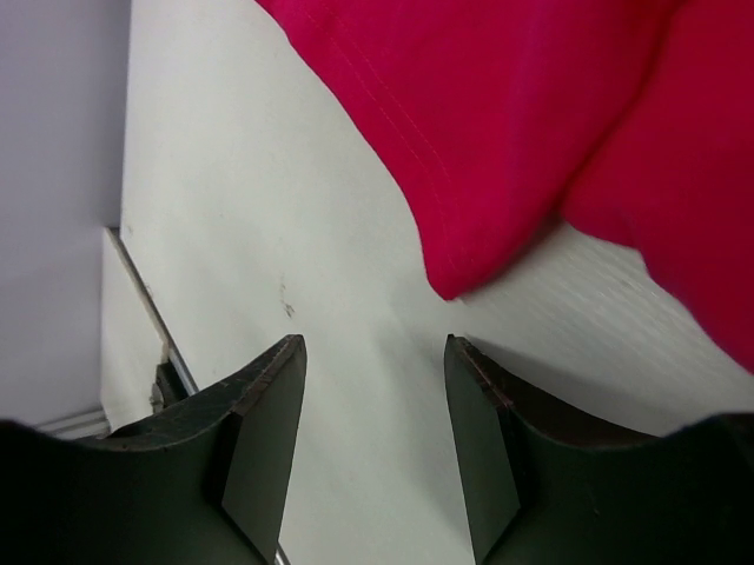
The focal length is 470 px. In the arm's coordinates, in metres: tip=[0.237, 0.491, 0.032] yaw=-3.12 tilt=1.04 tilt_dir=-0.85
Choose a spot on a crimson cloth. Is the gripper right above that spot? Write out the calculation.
Crimson cloth: at (454, 277)
Spot straight below the gripper: (422, 333)
Gap right in the image ≈ 0.019 m
Gap up in the image ≈ 0.023 m
Image right, in the arm's axes = (cos(yaw), sin(yaw)) = (cos(-3.12), sin(-3.12)) = (-1.000, -0.022)
Image up, in the arm's axes = (-sin(yaw), cos(yaw)) = (0.022, -1.000)
Move = gap right × image right + gap up × image up = 0.019 × (-1.000, -0.022) + 0.023 × (0.022, -1.000) = (-0.018, -0.023) m
New position = tip + move = (0.237, 0.491) + (-0.018, -0.023) = (0.219, 0.468) m
Distance to move = √((-0.018)² + (-0.023)²) = 0.029 m
Lined up (within 0.02 m)? 0.029 ≥ 0.02, so no
